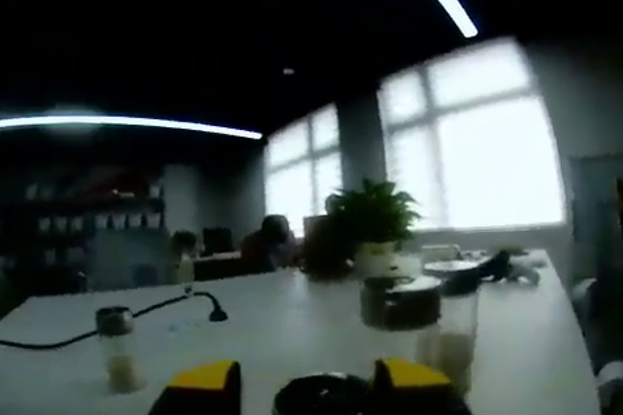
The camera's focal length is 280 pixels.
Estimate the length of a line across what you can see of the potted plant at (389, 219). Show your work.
True size ≈ 27.7 cm
Edges: (349, 240), (411, 208)
Size in the image = √((411 - 349)² + (240 - 208)²) = 70 px
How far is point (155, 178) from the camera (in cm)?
466.2
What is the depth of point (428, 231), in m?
2.499
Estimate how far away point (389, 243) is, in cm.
93.3
